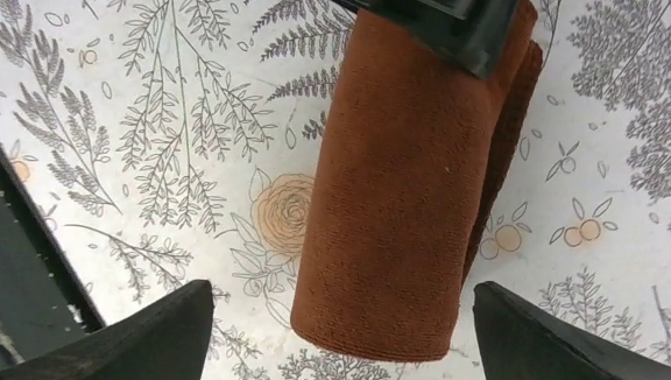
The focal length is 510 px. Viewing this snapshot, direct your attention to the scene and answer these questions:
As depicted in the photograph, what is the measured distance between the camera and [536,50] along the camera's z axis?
0.713ft

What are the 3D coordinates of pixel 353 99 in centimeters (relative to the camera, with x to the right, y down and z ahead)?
(0.6, -3.1, 17.9)

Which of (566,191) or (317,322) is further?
(566,191)

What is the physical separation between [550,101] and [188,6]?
0.549ft

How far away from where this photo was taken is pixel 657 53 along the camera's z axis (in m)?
0.218

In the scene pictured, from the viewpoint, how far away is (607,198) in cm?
22.5

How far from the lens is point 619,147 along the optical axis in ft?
0.731

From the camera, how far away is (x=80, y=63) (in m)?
0.242

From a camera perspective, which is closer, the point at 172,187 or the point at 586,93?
the point at 586,93

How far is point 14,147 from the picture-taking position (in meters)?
0.248

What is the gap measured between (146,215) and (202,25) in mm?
92

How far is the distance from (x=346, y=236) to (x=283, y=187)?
0.071 m

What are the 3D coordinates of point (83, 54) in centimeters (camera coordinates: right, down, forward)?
(-11.7, -6.3, 24.2)

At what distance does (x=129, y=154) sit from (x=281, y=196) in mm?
75

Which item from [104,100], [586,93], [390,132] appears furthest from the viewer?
[104,100]

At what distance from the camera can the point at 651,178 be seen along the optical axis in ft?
0.730

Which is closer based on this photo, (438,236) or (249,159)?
(438,236)

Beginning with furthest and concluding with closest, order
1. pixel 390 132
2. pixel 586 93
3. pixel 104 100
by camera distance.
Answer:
pixel 104 100, pixel 586 93, pixel 390 132

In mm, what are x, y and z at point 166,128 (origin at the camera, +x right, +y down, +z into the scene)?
(-79, -28, 241)

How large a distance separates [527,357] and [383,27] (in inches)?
4.67

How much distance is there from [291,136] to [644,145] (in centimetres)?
15.8

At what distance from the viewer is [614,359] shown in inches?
3.34

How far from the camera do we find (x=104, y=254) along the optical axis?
0.249 meters
